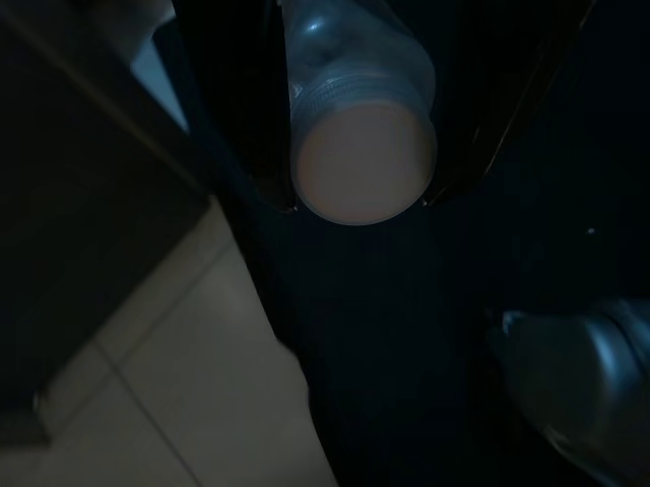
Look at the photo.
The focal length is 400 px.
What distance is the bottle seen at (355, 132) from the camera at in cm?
7.8 cm.
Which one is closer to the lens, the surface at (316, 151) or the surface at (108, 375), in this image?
The surface at (316, 151).
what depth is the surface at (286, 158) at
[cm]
8.4 cm.
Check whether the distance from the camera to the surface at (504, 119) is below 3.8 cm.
No.
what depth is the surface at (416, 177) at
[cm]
8.8 cm.
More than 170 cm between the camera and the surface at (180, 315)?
No.
